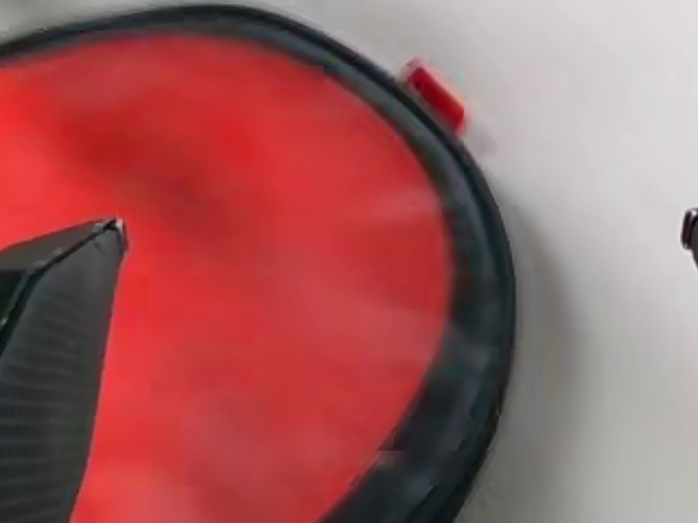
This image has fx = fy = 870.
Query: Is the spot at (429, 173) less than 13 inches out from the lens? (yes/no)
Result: Yes
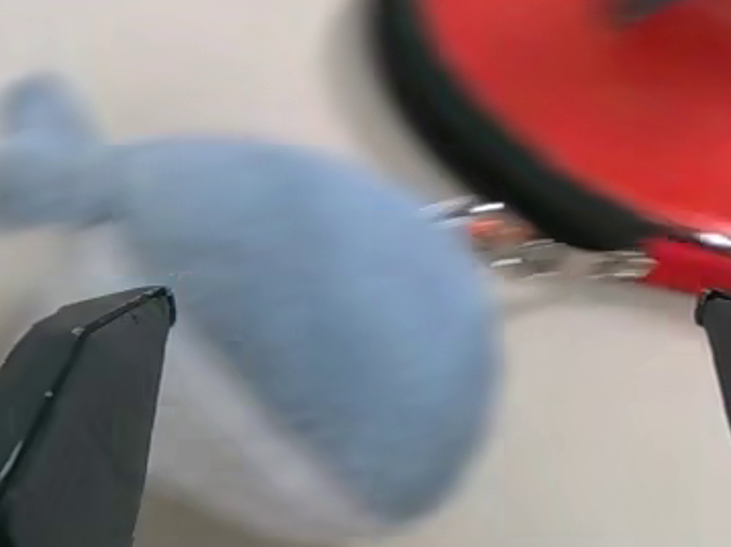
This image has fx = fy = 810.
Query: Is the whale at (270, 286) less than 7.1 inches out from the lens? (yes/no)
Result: Yes
